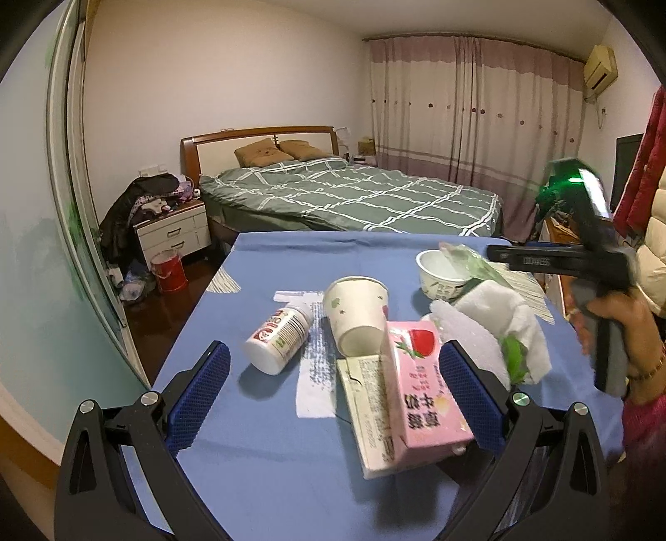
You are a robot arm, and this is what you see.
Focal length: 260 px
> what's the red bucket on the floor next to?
the red bucket is next to the white bedside drawers.
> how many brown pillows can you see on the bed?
two pillows
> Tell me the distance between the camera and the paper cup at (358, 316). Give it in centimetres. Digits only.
26.1
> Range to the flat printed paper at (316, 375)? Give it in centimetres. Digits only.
25.9
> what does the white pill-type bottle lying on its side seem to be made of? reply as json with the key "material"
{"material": "plastic"}
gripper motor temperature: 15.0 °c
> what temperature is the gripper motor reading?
the gripper motor is reading 15.0 °c.
